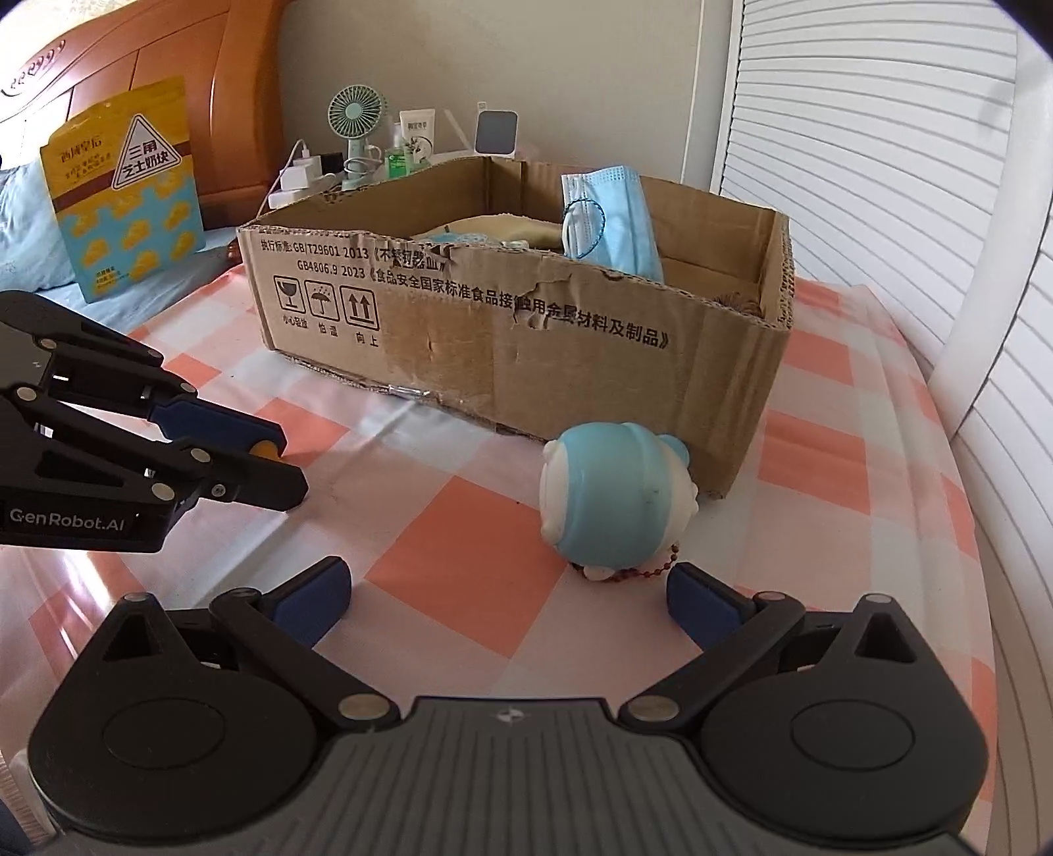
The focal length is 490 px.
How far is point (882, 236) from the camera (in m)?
0.351
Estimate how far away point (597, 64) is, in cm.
72.0
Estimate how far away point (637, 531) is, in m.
0.133
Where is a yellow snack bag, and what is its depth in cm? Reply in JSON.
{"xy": [133, 170], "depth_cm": 48.0}
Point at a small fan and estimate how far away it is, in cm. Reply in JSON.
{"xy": [356, 108], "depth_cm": 65.4}
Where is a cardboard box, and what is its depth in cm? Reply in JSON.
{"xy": [535, 343], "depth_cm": 16.9}
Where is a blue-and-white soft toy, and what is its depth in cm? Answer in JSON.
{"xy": [619, 494], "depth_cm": 13.2}
